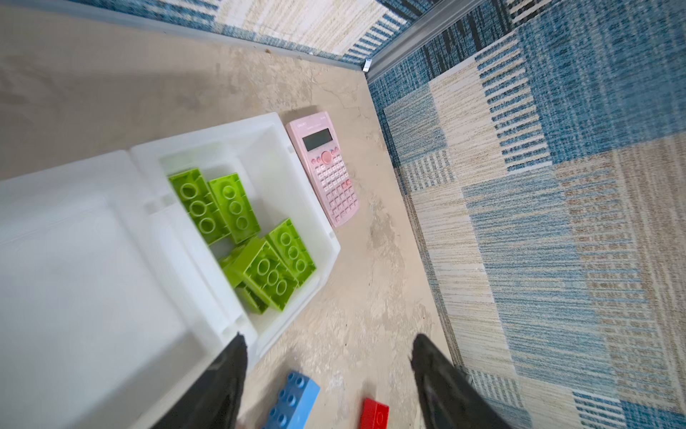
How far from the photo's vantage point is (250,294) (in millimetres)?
230

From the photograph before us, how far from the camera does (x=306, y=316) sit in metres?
0.297

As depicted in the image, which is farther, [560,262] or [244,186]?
[560,262]

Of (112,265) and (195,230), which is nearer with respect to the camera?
(195,230)

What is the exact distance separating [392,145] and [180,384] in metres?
0.547

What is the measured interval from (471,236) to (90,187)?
22.80 inches

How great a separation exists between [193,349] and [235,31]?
0.354 meters

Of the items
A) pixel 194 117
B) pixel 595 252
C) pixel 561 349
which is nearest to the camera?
pixel 194 117

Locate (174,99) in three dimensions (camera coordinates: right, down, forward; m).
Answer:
(-0.154, -0.100, 0.239)

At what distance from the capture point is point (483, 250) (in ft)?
1.640

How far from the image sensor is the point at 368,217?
1.391 ft

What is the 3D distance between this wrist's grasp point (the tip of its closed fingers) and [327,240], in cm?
15.2

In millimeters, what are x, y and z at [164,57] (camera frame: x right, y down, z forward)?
(-165, -141, 240)

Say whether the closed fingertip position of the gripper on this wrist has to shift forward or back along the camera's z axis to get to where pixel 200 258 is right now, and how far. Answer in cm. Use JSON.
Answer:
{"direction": "forward", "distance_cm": 6.3}

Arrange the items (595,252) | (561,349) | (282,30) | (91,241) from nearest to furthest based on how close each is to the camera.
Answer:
1. (91,241)
2. (282,30)
3. (595,252)
4. (561,349)

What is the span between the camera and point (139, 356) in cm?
18.4

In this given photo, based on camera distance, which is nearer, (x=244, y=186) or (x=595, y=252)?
(x=244, y=186)

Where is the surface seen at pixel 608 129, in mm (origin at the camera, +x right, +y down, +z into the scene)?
(402, -104, 345)

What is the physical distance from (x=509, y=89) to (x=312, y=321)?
18.67 inches

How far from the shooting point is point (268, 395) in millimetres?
250

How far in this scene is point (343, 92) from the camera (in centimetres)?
44.1

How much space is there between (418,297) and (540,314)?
0.226 meters

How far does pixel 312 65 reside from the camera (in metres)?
0.395

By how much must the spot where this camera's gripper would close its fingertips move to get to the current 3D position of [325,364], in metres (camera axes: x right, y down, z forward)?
(-0.004, 0.135, 0.211)

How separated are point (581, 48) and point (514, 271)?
13.94 inches

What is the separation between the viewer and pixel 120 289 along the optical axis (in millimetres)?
184

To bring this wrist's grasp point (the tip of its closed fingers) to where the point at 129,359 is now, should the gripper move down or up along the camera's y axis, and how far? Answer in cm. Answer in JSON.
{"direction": "down", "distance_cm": 5.6}
